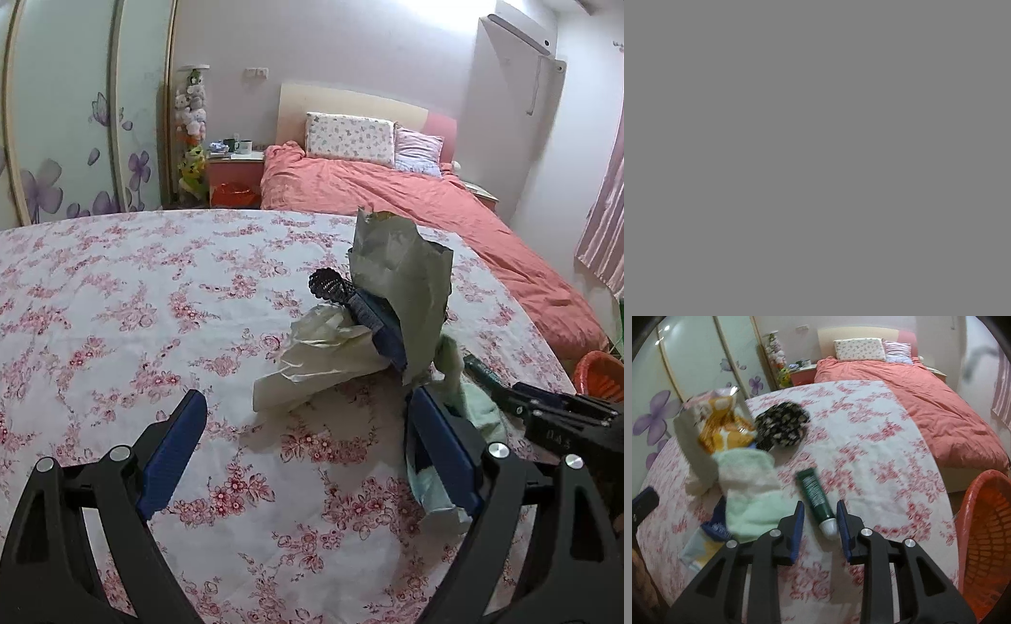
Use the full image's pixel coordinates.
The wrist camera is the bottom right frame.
> whats closer to the camera the black flowered pouch located at x=780, y=427 or the blue brush located at x=715, y=526
the blue brush
> Width across the green tube located at x=814, y=491, please. Answer in centimetres.
1.6 centimetres
> Range to the green tube located at x=814, y=491 (centimetres)?
13.4 centimetres
> distance the blue brush located at x=715, y=526 and the mint towel located at x=748, y=494
Answer in centimetres.
4.8 centimetres
